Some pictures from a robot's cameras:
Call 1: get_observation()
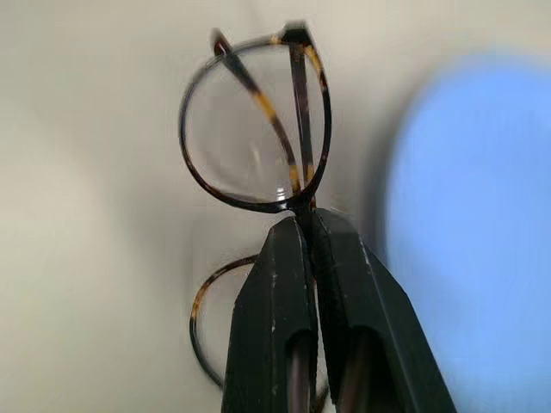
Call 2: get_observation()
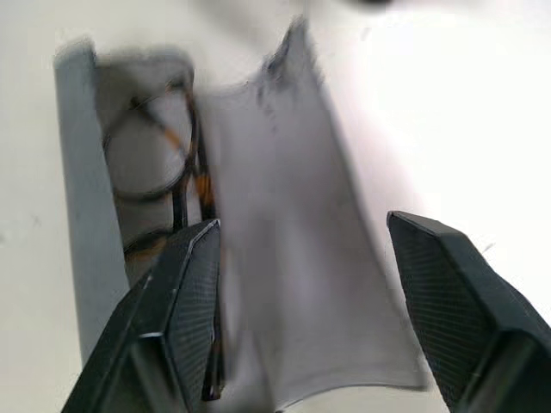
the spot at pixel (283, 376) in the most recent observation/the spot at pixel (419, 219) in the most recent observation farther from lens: the spot at pixel (283, 376) in the most recent observation
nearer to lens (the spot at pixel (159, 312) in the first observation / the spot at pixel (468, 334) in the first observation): the spot at pixel (159, 312) in the first observation
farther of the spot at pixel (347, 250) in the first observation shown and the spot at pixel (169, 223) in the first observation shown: the spot at pixel (169, 223) in the first observation shown
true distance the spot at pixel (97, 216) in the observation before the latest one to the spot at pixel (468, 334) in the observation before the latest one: 16.0 cm
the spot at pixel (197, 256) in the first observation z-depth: 12.3 cm
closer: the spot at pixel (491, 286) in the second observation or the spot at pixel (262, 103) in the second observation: the spot at pixel (491, 286) in the second observation
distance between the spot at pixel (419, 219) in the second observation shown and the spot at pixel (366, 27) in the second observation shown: 21.5 cm
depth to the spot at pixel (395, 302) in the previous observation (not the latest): 6.4 cm
